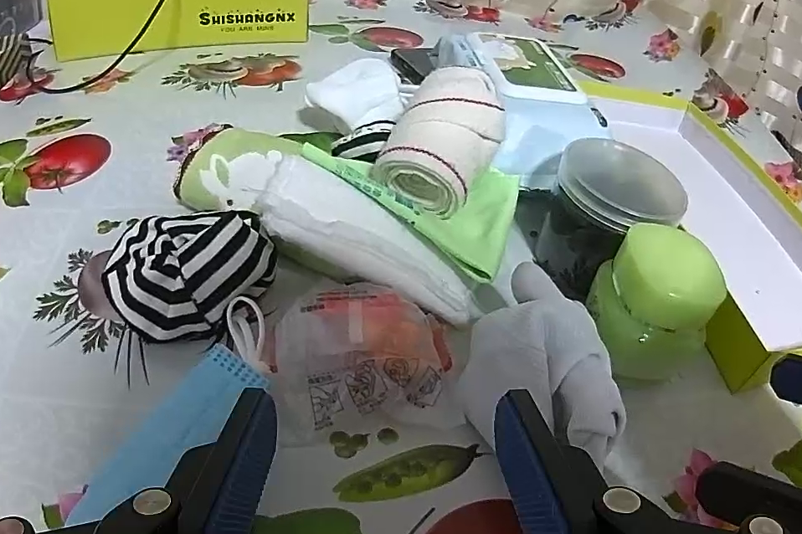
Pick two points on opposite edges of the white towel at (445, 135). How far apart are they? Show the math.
True span ≈ 4.6 cm
Edges: (405, 109), (489, 163)
Span in pixels = sqrt((489 - 405)^2 + (163 - 109)^2) = 100 px
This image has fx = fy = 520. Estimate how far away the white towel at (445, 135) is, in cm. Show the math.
Distance from the camera = focal length * true span / span in pixels = 520 * 4.6 / 100 = 23.9 cm
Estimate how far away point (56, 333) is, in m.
0.206
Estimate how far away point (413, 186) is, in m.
0.230
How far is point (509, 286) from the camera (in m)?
0.256
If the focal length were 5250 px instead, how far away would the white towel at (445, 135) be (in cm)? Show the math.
Distance from the camera = focal length * true span / span in pixels = 5250 * 4.6 / 100 = 241.5 cm
